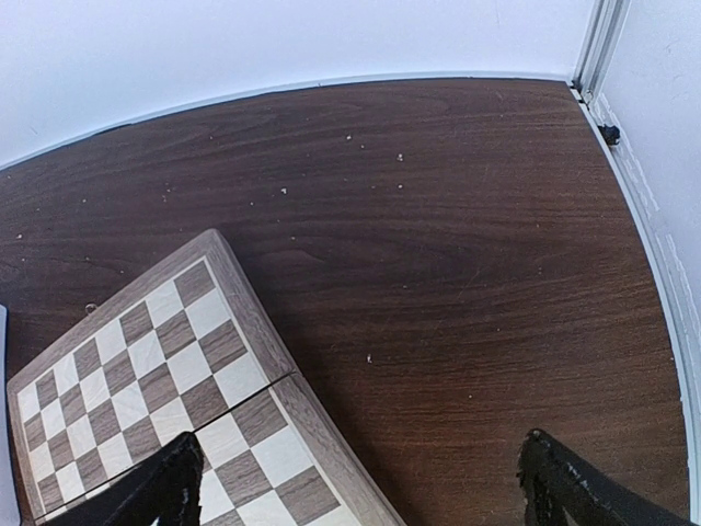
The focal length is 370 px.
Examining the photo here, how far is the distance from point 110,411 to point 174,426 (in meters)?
0.07

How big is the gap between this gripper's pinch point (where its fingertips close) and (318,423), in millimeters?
131

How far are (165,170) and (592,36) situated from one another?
0.54 m

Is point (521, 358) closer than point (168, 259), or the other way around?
point (521, 358)

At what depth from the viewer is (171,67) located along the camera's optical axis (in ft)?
1.32

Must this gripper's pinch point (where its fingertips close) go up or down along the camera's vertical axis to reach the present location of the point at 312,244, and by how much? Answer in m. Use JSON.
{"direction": "up", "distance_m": 0.067}

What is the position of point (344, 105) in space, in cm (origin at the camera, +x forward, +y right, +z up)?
(38.7, -1.3, 17.0)

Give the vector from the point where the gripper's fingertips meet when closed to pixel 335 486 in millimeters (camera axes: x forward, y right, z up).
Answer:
(101, -14, -80)

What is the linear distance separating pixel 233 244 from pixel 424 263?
0.535 ft

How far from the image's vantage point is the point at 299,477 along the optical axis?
0.20 m

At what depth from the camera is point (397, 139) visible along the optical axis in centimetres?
35.1

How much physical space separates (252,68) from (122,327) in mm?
342

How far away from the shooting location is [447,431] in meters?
0.22

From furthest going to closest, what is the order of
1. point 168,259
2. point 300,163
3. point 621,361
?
point 300,163, point 168,259, point 621,361

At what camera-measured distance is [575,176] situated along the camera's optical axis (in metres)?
0.31

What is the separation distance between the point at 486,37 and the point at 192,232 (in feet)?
1.30

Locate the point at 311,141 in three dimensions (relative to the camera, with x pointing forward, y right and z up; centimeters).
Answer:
(36.4, -4.5, 12.0)

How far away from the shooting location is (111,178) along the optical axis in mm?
390

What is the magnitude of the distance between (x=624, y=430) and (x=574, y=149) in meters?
0.27

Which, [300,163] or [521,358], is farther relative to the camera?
[300,163]

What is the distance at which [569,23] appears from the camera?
1.098ft

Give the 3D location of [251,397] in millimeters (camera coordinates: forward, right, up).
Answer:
(225, -68, -89)

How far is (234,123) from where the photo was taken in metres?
0.40

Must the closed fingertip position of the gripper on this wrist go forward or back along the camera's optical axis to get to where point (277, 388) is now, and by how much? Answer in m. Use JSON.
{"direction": "forward", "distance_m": 0.134}

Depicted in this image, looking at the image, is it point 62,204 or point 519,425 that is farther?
point 62,204

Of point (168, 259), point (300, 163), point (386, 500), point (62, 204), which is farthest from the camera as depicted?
point (62, 204)

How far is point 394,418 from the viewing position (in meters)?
0.23
